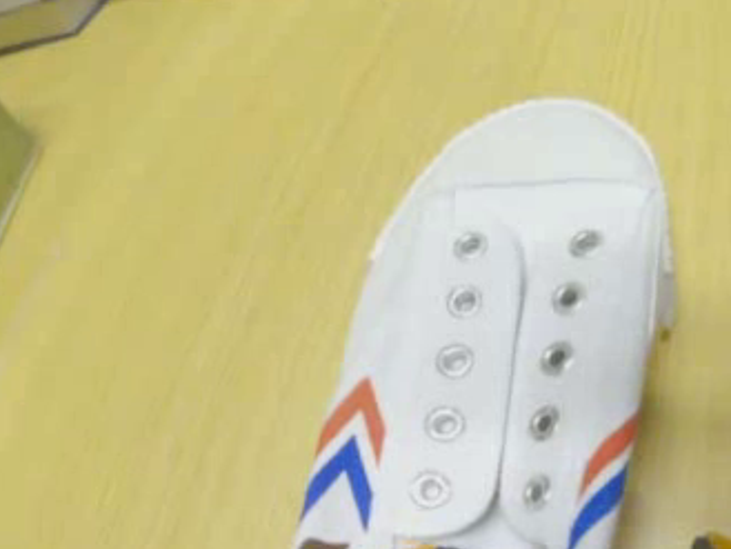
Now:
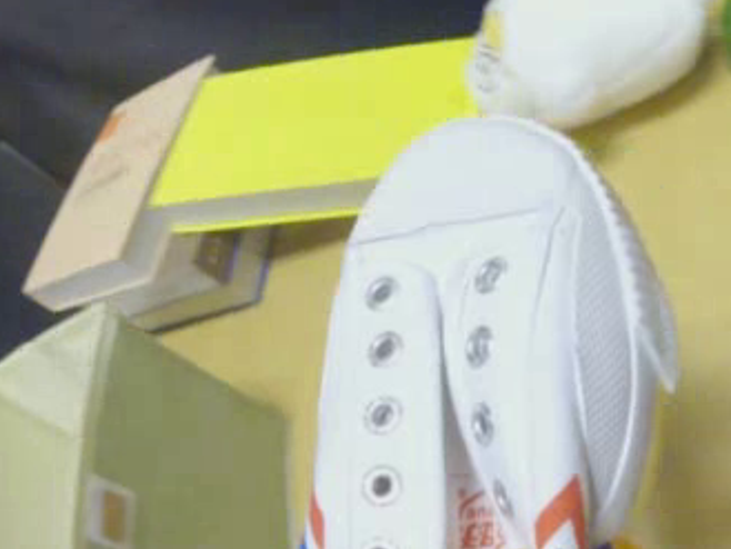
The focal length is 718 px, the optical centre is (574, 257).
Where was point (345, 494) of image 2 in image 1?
moved
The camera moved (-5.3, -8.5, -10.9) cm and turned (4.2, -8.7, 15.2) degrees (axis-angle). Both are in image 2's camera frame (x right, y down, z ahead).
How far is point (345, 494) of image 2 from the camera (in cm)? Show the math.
Match in image 1: it moved, so can't triangulate
Estimated depth ≈ 13.8 cm
